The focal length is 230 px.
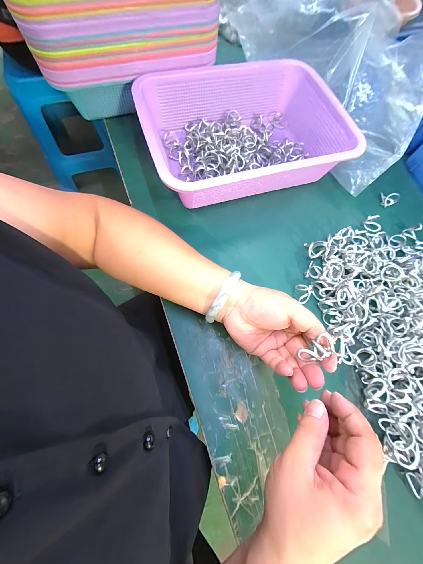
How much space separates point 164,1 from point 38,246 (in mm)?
343

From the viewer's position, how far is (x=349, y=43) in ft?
1.185

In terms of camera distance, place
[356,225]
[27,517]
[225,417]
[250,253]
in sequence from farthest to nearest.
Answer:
1. [356,225]
2. [250,253]
3. [225,417]
4. [27,517]

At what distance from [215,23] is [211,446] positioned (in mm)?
562

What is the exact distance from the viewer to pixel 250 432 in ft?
0.845

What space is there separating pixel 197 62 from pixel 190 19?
4.9 centimetres

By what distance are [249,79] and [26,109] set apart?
1012 millimetres

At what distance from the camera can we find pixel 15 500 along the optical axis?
105 mm

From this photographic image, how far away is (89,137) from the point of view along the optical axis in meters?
1.248

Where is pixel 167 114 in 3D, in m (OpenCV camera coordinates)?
(-0.073, -0.280, 0.379)

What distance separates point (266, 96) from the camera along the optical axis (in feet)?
1.347

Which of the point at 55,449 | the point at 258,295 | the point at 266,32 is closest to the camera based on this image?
the point at 55,449

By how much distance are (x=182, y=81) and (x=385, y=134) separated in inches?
13.08

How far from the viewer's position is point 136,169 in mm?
377

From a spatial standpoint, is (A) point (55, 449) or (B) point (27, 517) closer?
(B) point (27, 517)

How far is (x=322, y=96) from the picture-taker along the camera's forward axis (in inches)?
14.99

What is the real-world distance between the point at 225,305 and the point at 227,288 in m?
0.018

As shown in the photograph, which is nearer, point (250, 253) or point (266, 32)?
point (250, 253)

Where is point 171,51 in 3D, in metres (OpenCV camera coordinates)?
(-0.058, -0.336, 0.332)

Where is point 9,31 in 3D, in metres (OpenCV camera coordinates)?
(-0.565, -0.697, 0.633)

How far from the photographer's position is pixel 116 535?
131 millimetres

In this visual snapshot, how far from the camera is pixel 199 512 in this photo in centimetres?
26.4

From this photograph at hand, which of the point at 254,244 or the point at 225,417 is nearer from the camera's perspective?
the point at 225,417
